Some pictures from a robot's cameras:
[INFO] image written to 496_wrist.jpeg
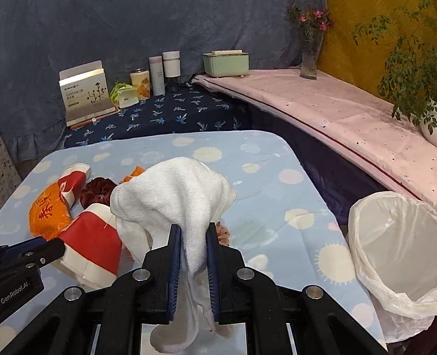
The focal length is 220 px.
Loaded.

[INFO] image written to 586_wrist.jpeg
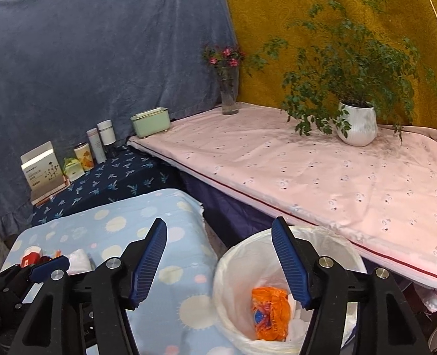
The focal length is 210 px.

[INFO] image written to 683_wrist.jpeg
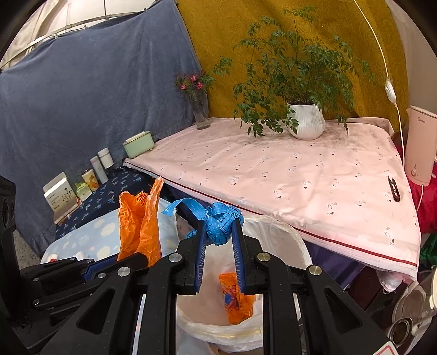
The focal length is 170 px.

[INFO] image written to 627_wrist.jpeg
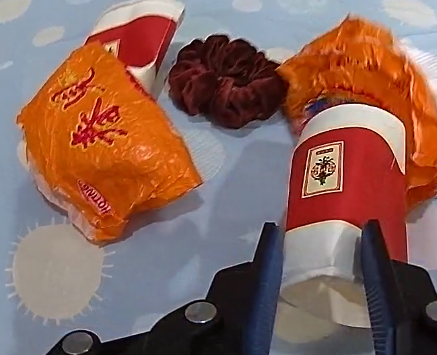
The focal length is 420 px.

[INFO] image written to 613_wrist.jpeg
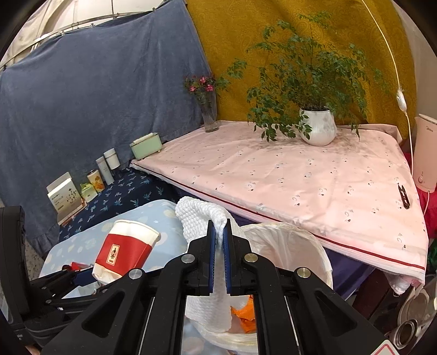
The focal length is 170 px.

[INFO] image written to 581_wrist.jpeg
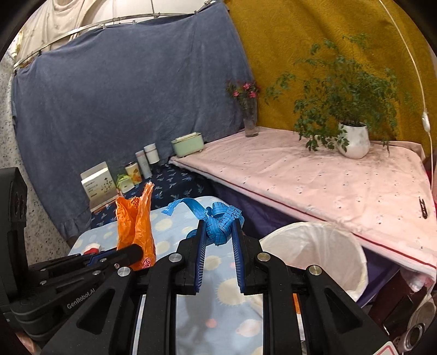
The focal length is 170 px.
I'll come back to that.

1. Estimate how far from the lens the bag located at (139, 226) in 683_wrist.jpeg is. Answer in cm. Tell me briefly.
Around 14.8 cm.
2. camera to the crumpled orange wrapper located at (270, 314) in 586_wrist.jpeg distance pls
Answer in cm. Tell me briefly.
Looks like 39.9 cm.
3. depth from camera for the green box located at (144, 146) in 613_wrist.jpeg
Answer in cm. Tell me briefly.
It's 93.1 cm away.
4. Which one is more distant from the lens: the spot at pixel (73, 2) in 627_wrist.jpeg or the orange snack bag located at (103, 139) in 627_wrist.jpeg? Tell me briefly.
The spot at pixel (73, 2) in 627_wrist.jpeg lies farther out.
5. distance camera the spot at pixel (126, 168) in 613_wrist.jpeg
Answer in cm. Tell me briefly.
Close to 104.9 cm.
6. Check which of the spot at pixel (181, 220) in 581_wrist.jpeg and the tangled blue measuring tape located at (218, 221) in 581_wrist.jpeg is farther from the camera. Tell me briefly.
The spot at pixel (181, 220) in 581_wrist.jpeg is deeper.
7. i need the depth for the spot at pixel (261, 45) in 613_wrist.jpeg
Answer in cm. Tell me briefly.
About 41.7 cm from the camera.
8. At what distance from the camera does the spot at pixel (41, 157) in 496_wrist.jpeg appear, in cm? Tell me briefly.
Estimated at 79.0 cm.
